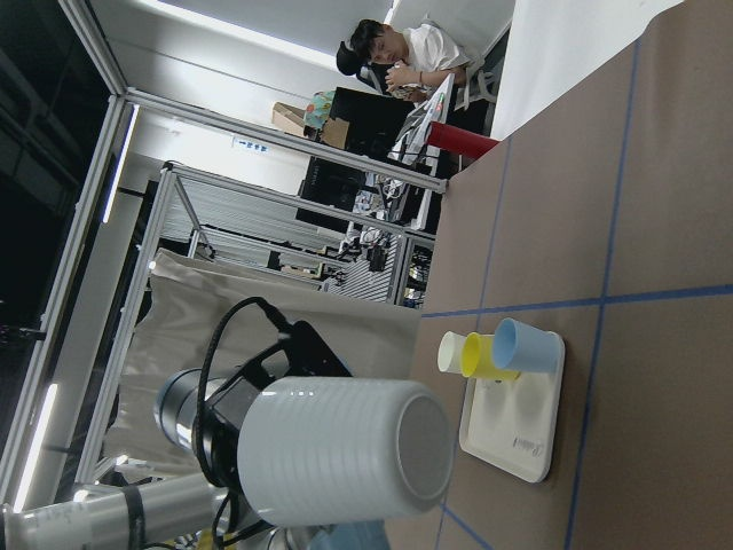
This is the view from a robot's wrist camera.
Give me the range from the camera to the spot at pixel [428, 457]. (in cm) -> roughly 28.1 cm
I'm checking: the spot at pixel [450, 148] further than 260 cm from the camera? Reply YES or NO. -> NO
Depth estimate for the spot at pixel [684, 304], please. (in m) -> roughly 0.578 m
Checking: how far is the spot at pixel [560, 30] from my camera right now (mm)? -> roughly 1287 mm
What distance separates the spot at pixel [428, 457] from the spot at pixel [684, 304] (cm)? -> roughly 43.6 cm
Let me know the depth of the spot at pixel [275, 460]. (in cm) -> roughly 30.5 cm
